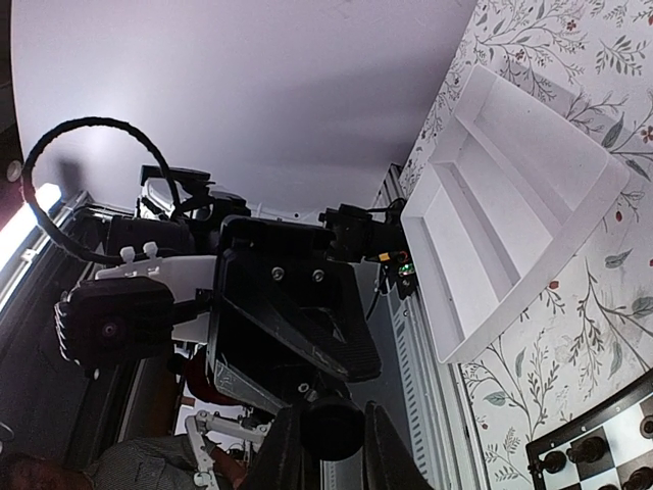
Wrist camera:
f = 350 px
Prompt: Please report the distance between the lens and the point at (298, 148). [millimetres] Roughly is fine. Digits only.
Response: 705

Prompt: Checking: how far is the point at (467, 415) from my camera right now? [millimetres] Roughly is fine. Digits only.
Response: 322

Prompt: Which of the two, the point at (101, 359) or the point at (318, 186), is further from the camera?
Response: point at (318, 186)

